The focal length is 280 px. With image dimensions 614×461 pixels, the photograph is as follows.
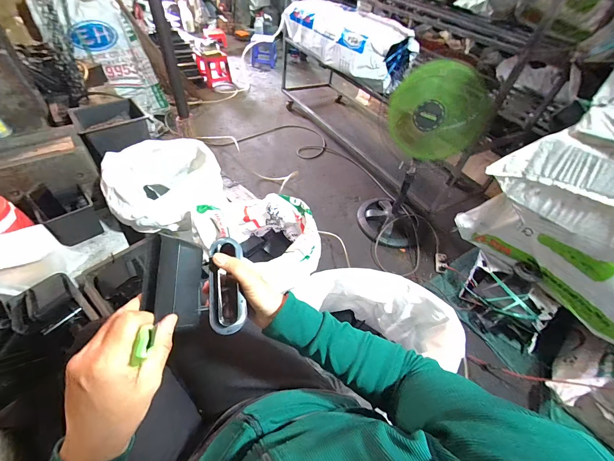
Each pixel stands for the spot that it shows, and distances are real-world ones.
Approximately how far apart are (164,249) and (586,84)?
106.9 cm

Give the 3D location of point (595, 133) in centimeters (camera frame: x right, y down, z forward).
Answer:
(68.6, -23.1, 66.2)

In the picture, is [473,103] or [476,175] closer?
[473,103]

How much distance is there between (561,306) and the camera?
1109mm

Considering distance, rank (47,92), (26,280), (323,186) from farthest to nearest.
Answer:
(323,186), (47,92), (26,280)

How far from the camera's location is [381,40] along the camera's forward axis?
140.3 centimetres

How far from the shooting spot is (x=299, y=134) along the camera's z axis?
2082 millimetres

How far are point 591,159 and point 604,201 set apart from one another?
0.593 feet

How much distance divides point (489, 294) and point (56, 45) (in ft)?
6.566

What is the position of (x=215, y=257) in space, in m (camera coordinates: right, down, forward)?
(-0.118, 0.036, 0.361)

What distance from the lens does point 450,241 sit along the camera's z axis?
5.224 ft

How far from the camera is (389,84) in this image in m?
1.549

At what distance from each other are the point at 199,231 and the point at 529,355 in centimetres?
143.7

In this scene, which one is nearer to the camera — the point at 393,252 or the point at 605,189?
the point at 605,189

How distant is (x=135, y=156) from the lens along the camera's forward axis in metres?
0.998

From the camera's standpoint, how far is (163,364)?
270 millimetres

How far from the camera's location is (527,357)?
1205mm

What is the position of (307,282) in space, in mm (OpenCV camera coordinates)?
(2, 146, 789)

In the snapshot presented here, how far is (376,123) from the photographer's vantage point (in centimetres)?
215.5

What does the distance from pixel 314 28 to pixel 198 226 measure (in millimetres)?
1552

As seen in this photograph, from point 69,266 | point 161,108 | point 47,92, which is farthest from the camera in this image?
point 161,108

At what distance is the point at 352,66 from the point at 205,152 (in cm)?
112.0
